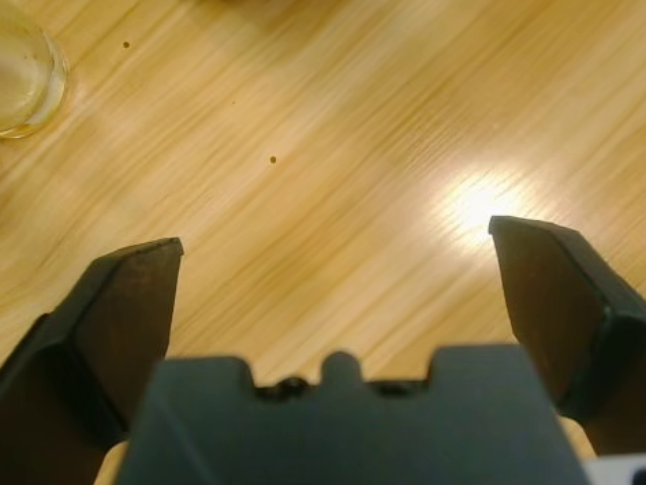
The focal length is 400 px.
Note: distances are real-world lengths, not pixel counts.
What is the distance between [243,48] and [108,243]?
131 millimetres

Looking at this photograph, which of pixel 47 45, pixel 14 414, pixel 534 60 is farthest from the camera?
pixel 534 60

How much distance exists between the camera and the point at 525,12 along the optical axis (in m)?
0.234

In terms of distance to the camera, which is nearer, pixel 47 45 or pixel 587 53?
pixel 47 45

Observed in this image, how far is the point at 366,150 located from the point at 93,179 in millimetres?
152

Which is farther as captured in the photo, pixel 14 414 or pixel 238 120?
pixel 238 120

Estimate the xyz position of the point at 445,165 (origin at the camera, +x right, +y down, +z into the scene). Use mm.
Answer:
(71, -44, 236)

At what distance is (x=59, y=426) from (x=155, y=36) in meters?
0.215

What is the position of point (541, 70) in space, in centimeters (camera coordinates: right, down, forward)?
(12.6, -9.9, 23.6)

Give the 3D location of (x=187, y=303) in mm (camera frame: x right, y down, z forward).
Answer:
(-77, 35, 232)

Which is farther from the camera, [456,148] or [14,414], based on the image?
[456,148]

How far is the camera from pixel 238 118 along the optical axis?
0.229 metres

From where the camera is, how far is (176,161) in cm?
22.8

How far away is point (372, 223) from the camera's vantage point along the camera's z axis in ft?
0.771

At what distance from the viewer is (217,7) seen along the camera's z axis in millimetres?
226

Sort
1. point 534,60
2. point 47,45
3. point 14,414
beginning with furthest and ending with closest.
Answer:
point 534,60 → point 47,45 → point 14,414

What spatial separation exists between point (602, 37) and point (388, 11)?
0.417 ft

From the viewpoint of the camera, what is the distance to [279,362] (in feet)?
0.774

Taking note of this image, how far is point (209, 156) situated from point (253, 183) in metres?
0.028

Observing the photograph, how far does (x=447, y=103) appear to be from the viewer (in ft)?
0.769

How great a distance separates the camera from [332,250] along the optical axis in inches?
9.24

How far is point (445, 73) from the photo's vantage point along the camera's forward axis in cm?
23.4

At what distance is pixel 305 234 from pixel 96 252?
0.117 metres
